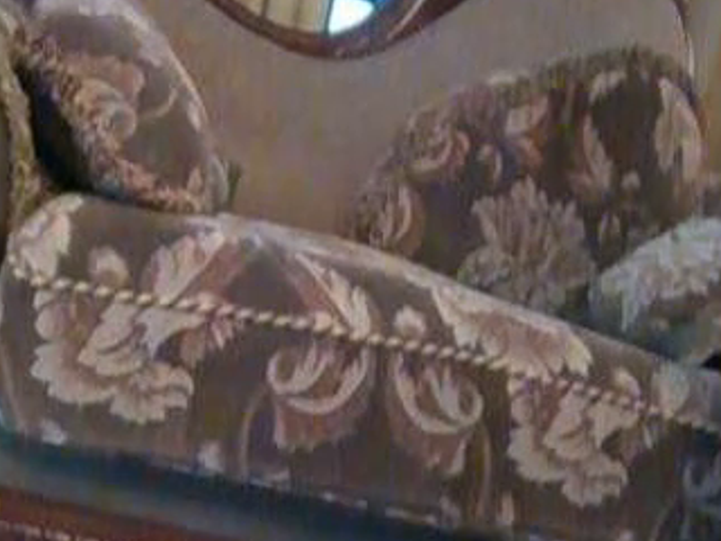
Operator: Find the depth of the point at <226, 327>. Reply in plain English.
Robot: Around 34.2 inches.
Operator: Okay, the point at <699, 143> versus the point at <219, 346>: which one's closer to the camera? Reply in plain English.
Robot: the point at <219, 346>
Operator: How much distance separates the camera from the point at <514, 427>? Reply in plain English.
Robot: The camera is 38.9 inches from the point at <514, 427>.
